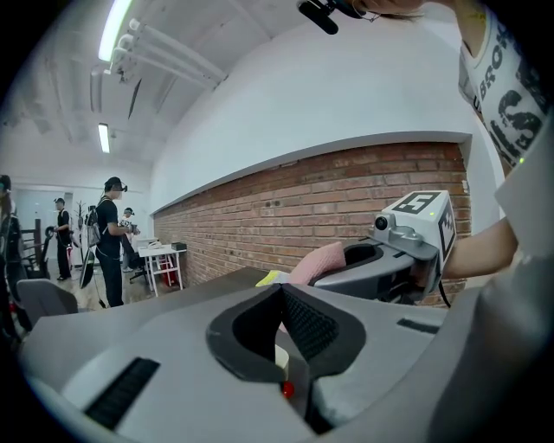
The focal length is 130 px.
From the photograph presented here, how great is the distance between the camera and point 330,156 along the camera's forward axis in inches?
24.97

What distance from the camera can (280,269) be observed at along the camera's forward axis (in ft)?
2.626

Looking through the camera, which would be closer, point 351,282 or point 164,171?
point 351,282

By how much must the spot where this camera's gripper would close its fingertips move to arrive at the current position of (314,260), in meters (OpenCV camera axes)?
(0.028, -0.014, 0.011)

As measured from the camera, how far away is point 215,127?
3.350 ft

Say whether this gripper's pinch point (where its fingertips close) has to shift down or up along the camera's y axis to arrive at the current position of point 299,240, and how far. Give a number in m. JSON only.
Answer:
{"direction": "down", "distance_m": 0.066}

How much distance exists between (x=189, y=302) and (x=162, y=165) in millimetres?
3259

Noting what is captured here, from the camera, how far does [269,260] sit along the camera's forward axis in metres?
0.842

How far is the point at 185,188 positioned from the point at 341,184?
5.168 ft

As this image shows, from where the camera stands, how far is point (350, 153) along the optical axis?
1.896 ft

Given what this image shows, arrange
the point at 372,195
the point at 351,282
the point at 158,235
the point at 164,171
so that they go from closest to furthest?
the point at 351,282, the point at 372,195, the point at 164,171, the point at 158,235

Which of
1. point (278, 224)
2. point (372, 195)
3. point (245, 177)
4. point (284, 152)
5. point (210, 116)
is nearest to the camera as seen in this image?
point (372, 195)

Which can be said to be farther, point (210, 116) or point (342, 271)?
point (210, 116)

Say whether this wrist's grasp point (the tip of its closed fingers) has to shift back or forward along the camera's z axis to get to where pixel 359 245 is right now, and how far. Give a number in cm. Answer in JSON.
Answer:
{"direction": "forward", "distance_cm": 3.9}

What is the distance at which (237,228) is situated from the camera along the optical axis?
1004 mm

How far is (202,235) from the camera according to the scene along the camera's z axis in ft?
4.349

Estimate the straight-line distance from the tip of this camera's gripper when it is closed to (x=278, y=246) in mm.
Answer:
708

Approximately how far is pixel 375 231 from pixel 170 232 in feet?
9.413

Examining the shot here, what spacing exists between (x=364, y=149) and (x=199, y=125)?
1.765 metres

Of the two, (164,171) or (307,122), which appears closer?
(307,122)

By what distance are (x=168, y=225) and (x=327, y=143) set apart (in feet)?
9.622

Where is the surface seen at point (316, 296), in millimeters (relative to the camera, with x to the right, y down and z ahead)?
(27, 55, 83)

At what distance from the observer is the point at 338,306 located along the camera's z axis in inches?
2.41

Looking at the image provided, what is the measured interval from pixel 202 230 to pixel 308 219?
117.0 cm

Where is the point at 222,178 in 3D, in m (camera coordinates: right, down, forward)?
(-0.438, -0.319, 0.951)

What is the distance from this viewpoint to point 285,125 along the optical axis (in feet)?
2.086

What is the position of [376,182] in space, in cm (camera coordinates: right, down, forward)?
(46.9, -17.3, 52.0)
